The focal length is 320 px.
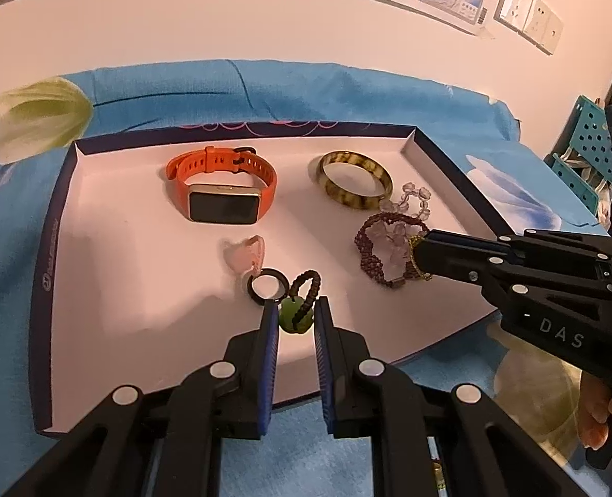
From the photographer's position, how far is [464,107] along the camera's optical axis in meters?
0.416

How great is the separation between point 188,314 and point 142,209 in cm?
8.0

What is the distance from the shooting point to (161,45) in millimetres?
228

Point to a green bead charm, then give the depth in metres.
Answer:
[295,319], 0.126 metres

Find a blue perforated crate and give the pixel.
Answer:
[581, 141]

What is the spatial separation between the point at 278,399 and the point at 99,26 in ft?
1.038

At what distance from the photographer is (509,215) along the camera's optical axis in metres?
0.279

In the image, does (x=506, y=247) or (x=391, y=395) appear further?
(x=506, y=247)

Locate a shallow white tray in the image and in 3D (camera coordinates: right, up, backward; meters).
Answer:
(48, 255), at (-0.127, -0.006, -0.120)

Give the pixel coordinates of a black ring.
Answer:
(266,287)

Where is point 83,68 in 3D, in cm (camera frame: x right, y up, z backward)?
(-20.6, 16.3, -20.5)

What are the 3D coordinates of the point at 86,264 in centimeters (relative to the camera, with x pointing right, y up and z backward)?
(-12.2, -1.1, -14.7)

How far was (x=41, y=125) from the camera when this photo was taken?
201 millimetres

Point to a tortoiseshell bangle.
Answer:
(354, 180)

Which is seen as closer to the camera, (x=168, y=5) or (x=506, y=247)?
(x=506, y=247)

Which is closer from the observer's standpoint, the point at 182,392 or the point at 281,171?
the point at 182,392

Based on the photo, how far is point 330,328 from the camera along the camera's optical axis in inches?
4.01

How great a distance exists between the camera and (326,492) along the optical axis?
108 mm

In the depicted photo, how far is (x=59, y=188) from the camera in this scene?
0.472 feet

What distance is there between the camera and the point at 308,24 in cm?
26.9

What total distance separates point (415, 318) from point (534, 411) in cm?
11.2

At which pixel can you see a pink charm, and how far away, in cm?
(246,252), 17.0 cm

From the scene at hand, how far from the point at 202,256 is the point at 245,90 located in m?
0.188
